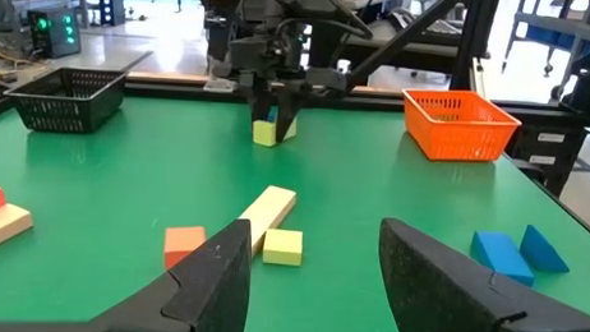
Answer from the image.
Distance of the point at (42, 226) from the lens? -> 35.5 centimetres.
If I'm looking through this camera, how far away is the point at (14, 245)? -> 32.9 centimetres.
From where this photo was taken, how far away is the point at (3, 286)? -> 28.8 centimetres.
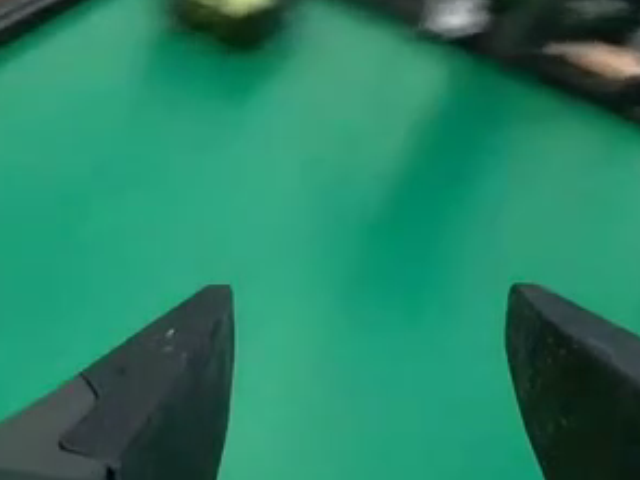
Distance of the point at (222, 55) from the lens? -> 59.6 centimetres.
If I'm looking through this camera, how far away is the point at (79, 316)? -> 38.9 centimetres.
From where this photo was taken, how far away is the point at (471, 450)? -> 39.3 centimetres.
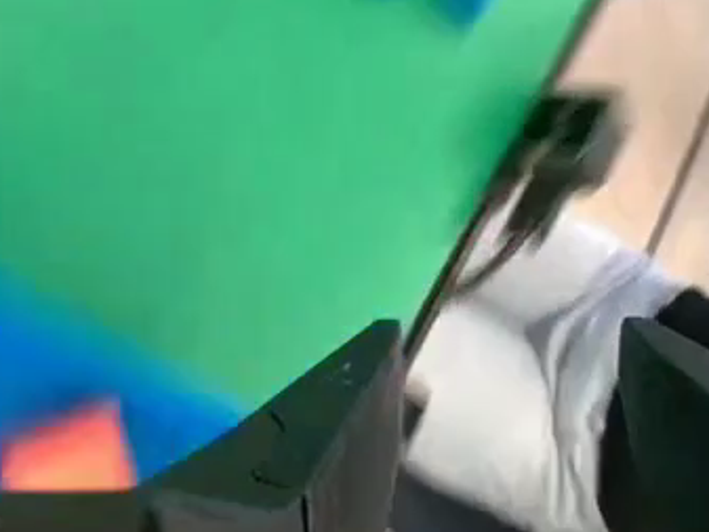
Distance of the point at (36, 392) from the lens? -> 21.8 centimetres.
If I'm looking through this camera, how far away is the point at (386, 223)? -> 29.7 centimetres.
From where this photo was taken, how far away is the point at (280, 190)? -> 26.1 centimetres.
